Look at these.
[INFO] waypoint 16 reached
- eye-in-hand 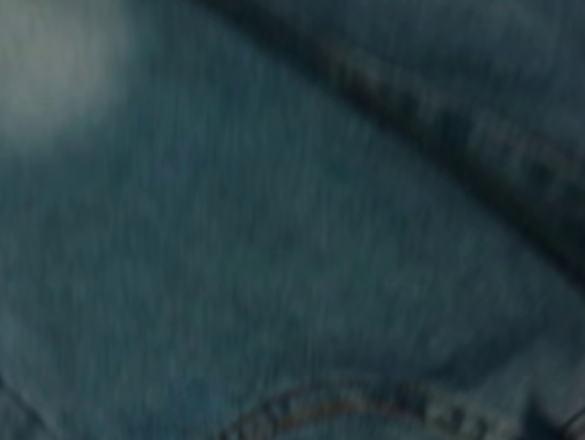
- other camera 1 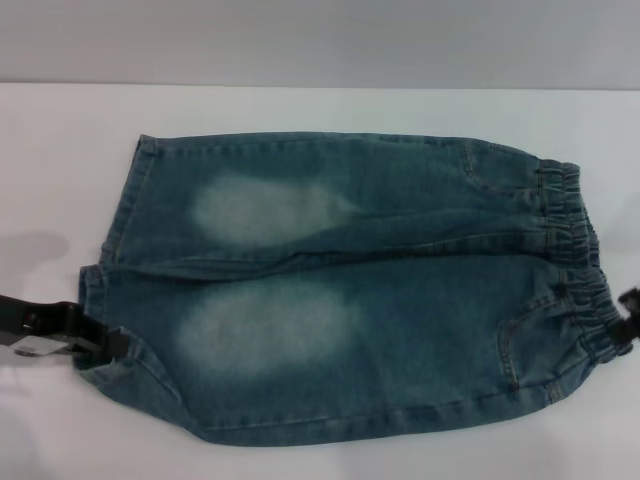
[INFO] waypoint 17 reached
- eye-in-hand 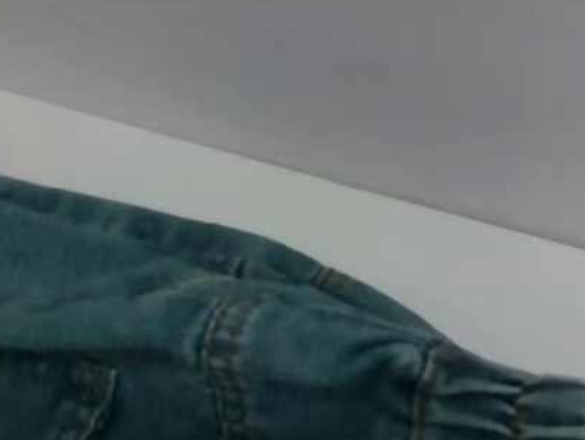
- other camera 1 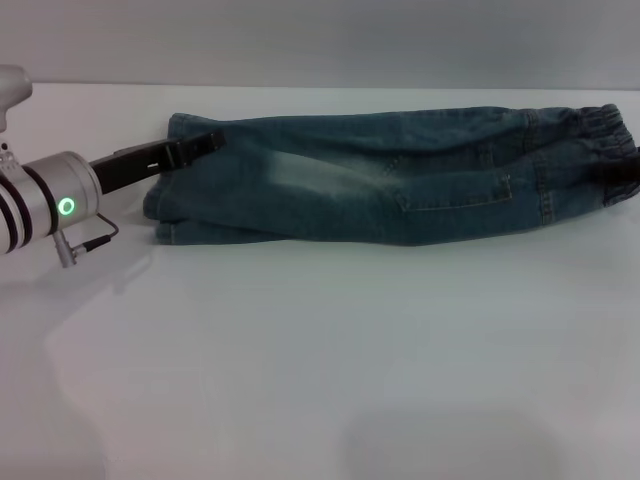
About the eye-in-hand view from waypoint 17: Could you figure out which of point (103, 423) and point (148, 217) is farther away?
point (148, 217)

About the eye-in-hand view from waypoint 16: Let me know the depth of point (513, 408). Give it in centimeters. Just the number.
25.1

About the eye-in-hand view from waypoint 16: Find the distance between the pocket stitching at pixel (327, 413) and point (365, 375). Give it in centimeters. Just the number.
1.6

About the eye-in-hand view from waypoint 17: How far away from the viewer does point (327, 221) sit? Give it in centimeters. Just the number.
32.2

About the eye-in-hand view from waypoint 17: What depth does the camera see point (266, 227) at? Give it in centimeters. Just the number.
32.0

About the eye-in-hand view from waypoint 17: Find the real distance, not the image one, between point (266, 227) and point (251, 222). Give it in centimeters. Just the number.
0.6

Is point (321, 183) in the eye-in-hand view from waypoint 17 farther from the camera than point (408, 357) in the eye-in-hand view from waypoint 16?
yes

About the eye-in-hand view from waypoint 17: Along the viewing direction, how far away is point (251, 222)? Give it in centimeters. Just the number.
32.1

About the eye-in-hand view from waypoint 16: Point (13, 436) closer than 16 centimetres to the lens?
no

